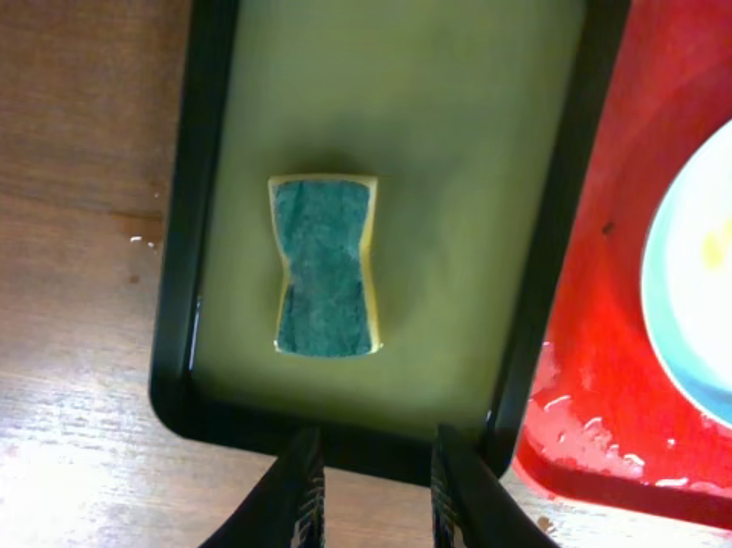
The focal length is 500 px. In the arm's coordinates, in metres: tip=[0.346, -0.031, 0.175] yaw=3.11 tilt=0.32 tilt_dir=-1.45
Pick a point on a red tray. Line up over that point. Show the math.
Red tray: at (610, 380)
Going straight down, the gripper lands at: (397, 291)
Offset right in the picture ≈ 0.121 m
Offset up in the picture ≈ -0.049 m
Picture right, in the arm's axes = (cos(yaw), sin(yaw)) = (cos(3.11), sin(3.11)) = (-1.000, 0.032)
Picture up, in the arm's axes = (-sin(yaw), cos(yaw)) = (-0.032, -1.000)
Move = offset right × picture right + offset up × picture up = 0.121 × (-1.000, 0.032) + (-0.049) × (-0.032, -1.000) = (-0.119, 0.053) m
Goal = tip + move = (0.346, -0.031) + (-0.119, 0.053) = (0.227, 0.022) m
Distance to move = √((-0.119)² + 0.053²) = 0.130 m
Lined up before moving (within 0.02 m)? 0.130 ≥ 0.02, so no
